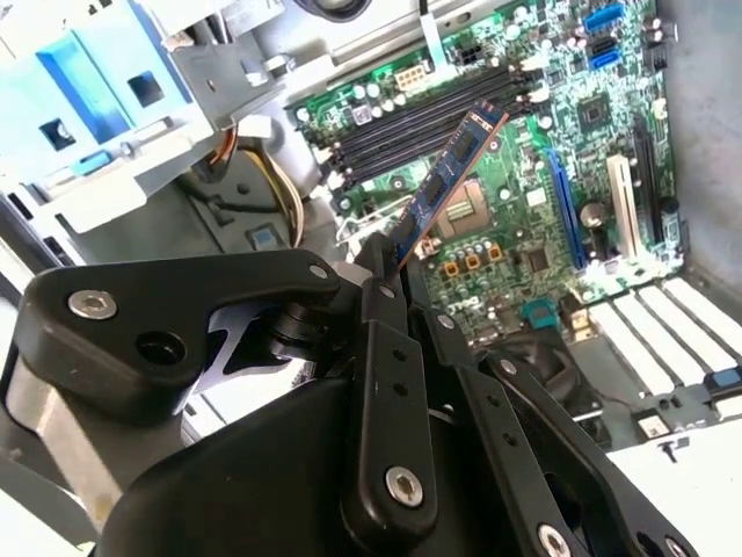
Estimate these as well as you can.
Input: Would someone who claims the motherboard at pixel <562, 221> lies right of the image centre be mistaken?
Output: no
Input: If you cut the photo in half but wanted to keep the part of the motherboard at pixel <562, 221>, which half would you keep, left or right?
Output: right
Input: After a top-bottom mirror of this image, would the square chip at pixel <594, 113> sit in the right or left half?
Output: right
